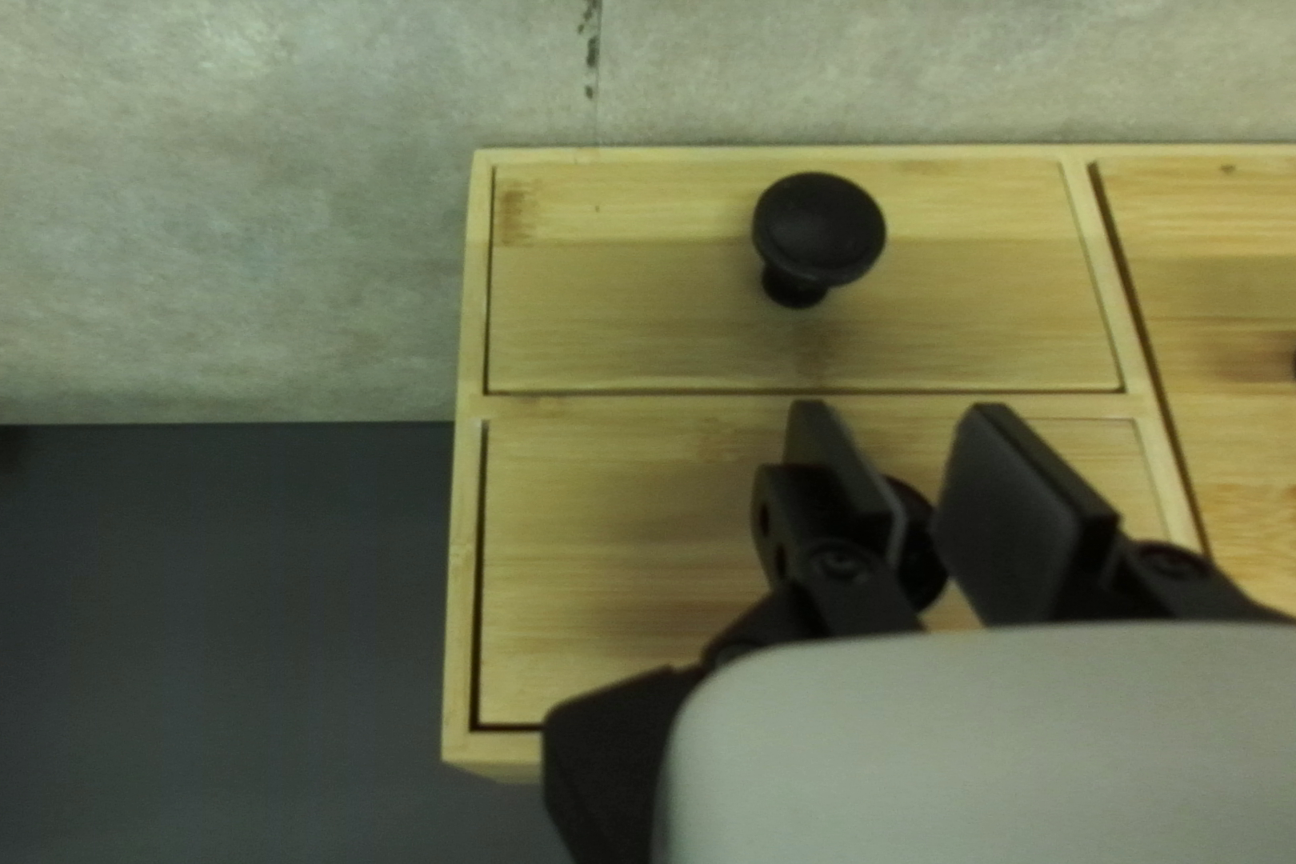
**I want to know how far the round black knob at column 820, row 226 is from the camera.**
7.6 inches.

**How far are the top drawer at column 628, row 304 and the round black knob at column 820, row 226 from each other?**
1.9 inches.

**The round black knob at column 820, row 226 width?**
1.1 inches.

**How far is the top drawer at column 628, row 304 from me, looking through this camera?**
8.2 inches.

